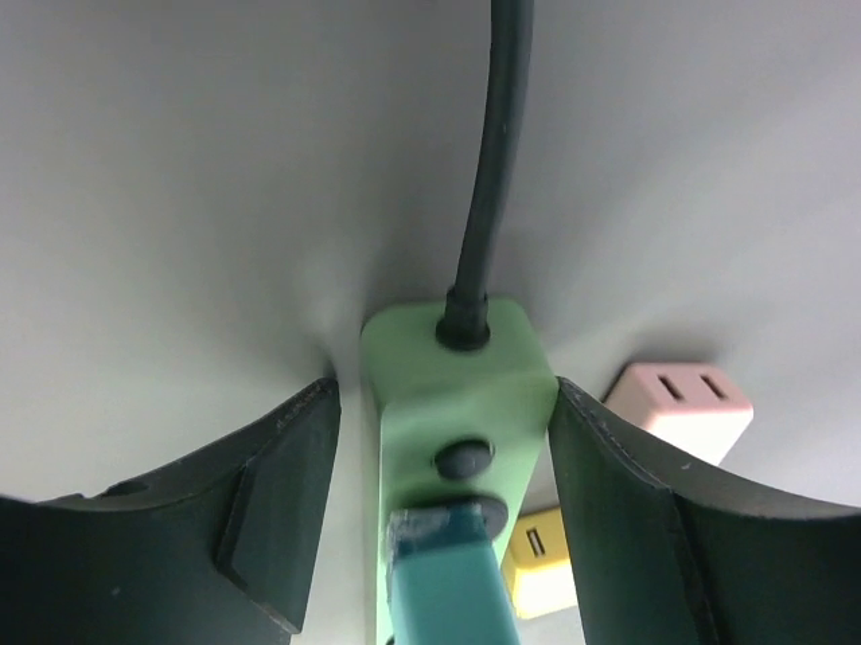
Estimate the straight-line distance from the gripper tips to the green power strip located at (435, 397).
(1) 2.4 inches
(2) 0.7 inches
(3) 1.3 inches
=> 3
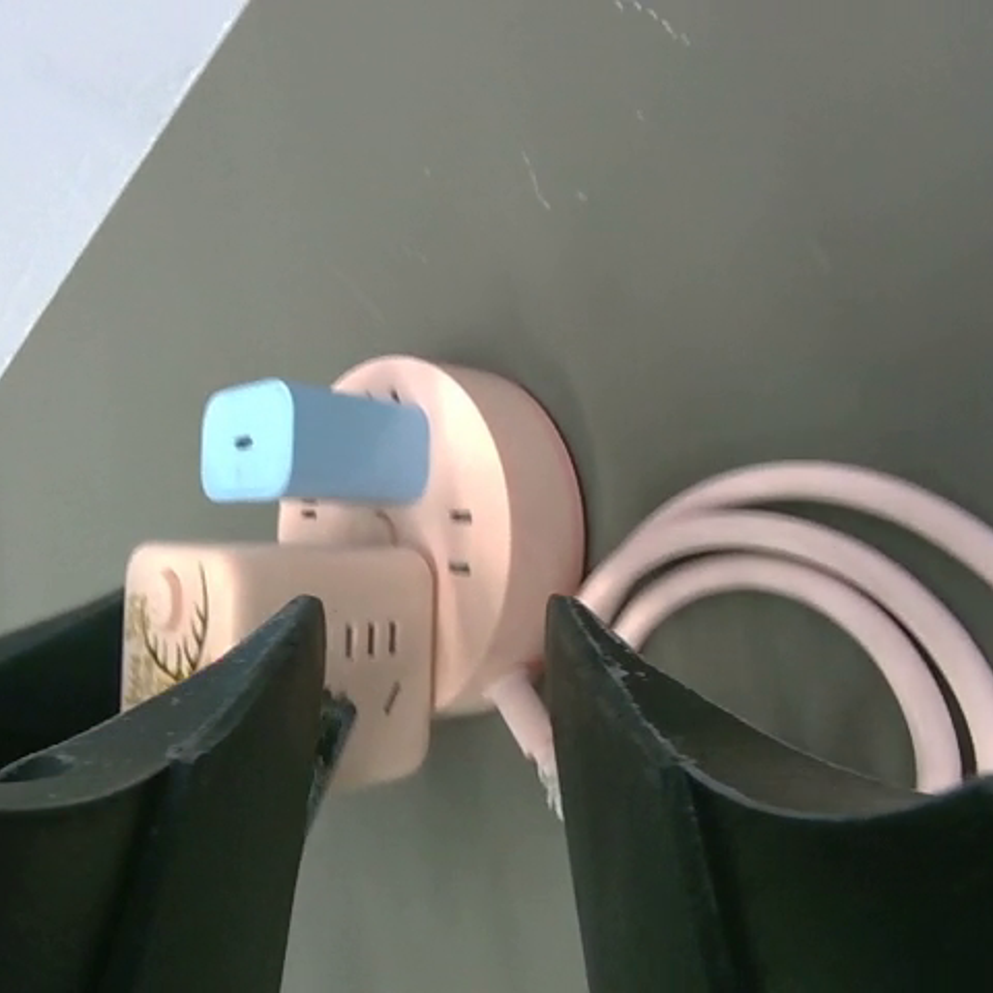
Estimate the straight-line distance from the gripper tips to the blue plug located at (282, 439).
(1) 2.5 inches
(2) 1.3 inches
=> 1
